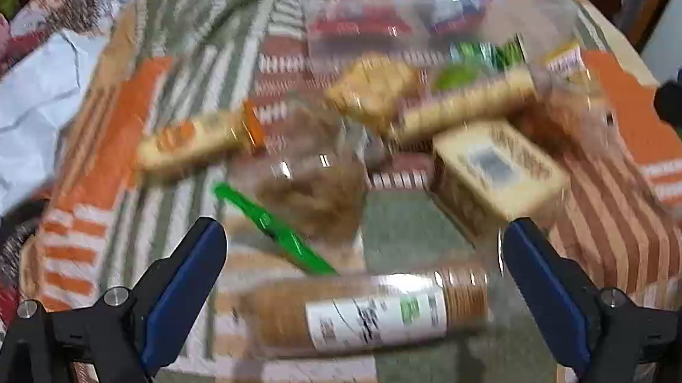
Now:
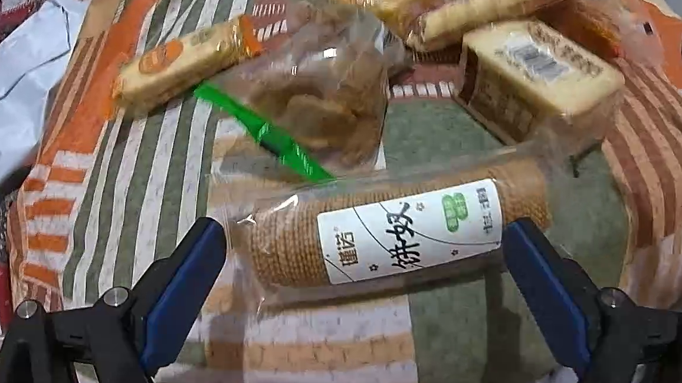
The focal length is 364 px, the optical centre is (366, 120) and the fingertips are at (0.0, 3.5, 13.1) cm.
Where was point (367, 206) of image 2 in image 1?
[343, 300]
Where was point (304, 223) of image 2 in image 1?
[295, 304]
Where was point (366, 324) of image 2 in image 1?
[341, 369]
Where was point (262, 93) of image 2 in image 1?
[264, 192]
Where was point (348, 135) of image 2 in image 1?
[333, 225]
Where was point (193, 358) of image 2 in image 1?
out of view
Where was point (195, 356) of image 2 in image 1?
out of view
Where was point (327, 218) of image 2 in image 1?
[312, 305]
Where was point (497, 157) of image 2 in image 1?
[446, 261]
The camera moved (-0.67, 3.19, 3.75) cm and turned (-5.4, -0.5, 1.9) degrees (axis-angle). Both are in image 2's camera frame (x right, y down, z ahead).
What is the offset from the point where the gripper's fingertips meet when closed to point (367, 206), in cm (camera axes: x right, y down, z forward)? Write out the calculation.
In image 1: (343, 300)
Lens distortion: too large to triangulate
Estimated depth ≈ 11.2 cm
Right of the camera = (x − centre x) × depth / focal length = (367 − 366) × 11.2 / 364 = 0.0 cm
Down from the camera = (y − centre y) × depth / focal length = (206 − 120) × 11.2 / 364 = 2.6 cm
Offset = (right, down, depth) − fingertips = (0.0, 2.6, 11.2) − (0.0, 3.5, 13.1) = (0.0, -0.9, -1.9) cm
Between the fingers? maybe
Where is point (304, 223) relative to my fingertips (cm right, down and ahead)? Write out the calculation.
In image 1: (295, 304)
Lens distortion: too large to triangulate
Estimated depth ≈ 11.1 cm
Right of the camera = (x − centre x) × depth / focal length = (304 − 366) × 11.1 / 364 = -1.9 cm
Down from the camera = (y − centre y) × depth / focal length = (223 − 120) × 11.1 / 364 = 3.1 cm
Offset = (right, down, depth) − fingertips = (-1.9, 3.1, 11.1) − (0.0, 3.5, 13.1) = (-1.9, -0.4, -2.0) cm
Between the fingers? yes
